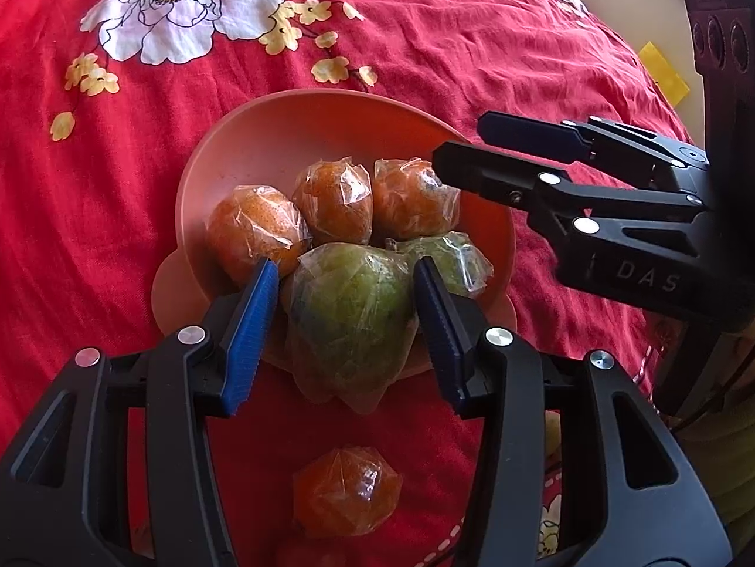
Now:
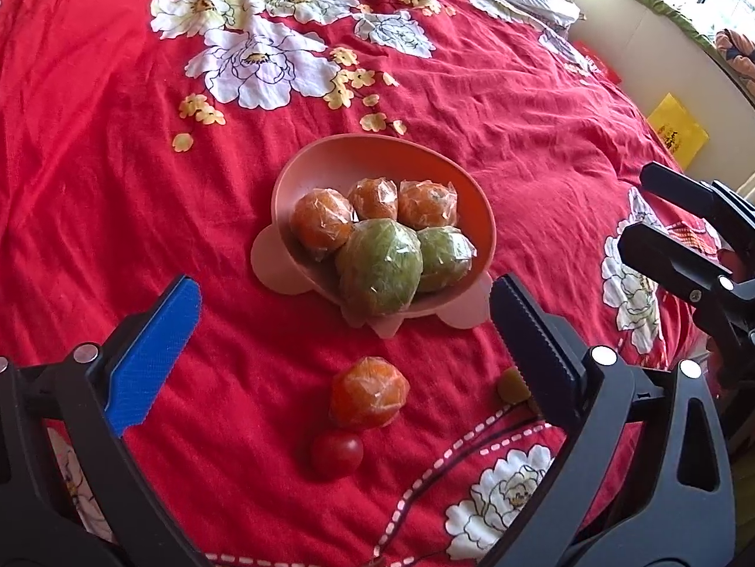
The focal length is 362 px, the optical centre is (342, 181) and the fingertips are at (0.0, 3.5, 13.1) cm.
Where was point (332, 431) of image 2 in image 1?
[299, 541]
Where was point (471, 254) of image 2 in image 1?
[487, 275]
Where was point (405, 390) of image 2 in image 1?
[398, 487]
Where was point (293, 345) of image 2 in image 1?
[229, 433]
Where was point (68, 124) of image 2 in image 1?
out of view
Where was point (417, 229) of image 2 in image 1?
[404, 241]
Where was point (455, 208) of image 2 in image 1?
[459, 199]
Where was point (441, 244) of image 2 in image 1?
[445, 268]
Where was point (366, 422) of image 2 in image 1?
[347, 536]
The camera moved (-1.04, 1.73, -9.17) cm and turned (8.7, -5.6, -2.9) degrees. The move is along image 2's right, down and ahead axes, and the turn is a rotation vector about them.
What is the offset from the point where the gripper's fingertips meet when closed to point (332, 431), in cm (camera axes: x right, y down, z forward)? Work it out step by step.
Same point in image 1: (299, 541)
Lens distortion: too large to triangulate
Depth ~ 15.7 cm
Right of the camera ~ -0.5 cm
Down from the camera ~ 13.2 cm
From the fingertips = (right, down, depth) - fingertips = (-0.5, 13.2, 15.7) - (0.0, 3.5, 13.1) = (-0.5, 9.7, 2.6) cm
Between the fingers? no
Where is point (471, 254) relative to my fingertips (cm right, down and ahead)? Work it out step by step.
Same point in image 1: (487, 275)
Lens distortion: small
Without the rotation = (487, 275) rotated by (-8.7, 5.6, 2.9) degrees = (533, 352)
Parallax in y = 352 - 254 = 98 px
Pixels from centre = 352 - 181 = 171 px
Depth = (focal length * move down - pixels from centre * move ahead) / parallax = (362 * 1.73 - 171 * (-9.17)) / 98 = (626.26 - (-1568.07)) / 98 = 2194.33 / 98 = 22.4 cm
Right of the camera ~ 8.5 cm
Down from the camera ~ 4.8 cm
From the fingertips = (right, down, depth) - fingertips = (8.5, 4.8, 22.4) - (0.0, 3.5, 13.1) = (8.5, 1.3, 9.3) cm
Between the fingers? no
